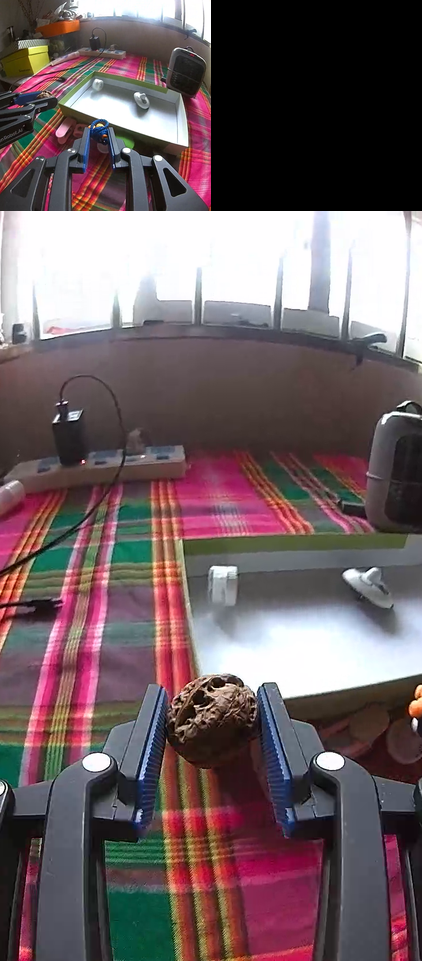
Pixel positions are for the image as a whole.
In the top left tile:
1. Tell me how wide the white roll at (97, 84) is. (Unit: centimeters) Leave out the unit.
2.7
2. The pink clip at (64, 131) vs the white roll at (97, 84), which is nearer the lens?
pink clip
